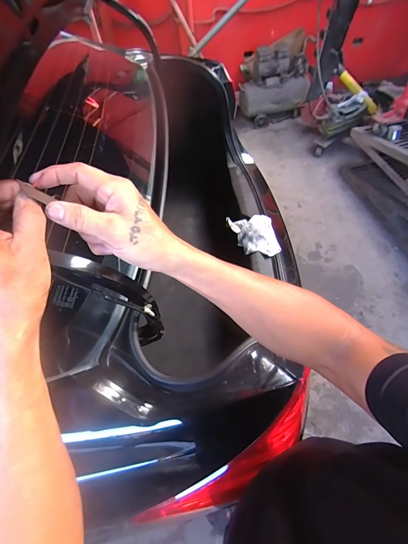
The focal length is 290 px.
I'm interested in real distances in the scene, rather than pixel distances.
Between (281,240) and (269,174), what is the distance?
1.30 m

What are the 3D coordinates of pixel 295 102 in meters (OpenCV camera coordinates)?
(0.734, -1.366, 2.354)

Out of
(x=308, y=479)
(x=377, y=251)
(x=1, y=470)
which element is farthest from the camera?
(x=377, y=251)

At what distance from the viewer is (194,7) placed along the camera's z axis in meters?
2.05

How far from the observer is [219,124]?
1.15 meters

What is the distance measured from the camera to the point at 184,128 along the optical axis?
120.0cm

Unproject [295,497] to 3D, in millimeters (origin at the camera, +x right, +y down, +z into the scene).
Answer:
(93, 230, 299)

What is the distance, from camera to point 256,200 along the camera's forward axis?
3.861ft

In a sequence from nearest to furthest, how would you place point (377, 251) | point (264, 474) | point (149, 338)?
point (264, 474) < point (149, 338) < point (377, 251)

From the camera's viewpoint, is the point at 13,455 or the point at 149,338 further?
the point at 149,338

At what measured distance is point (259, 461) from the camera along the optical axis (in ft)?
1.61

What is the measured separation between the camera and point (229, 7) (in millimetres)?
2036

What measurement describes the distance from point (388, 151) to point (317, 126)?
2.016 ft

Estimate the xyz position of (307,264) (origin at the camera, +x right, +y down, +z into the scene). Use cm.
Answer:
(60.6, -4.4, 170.9)

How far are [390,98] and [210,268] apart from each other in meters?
2.06

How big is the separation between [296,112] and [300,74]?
289mm

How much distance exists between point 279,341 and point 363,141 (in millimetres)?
2020

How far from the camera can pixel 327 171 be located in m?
2.22

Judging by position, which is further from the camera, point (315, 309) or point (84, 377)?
point (84, 377)

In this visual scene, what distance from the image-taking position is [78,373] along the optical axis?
453 millimetres

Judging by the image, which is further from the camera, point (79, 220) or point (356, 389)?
point (356, 389)

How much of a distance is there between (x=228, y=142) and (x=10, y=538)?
1.32m

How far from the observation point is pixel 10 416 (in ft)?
0.82
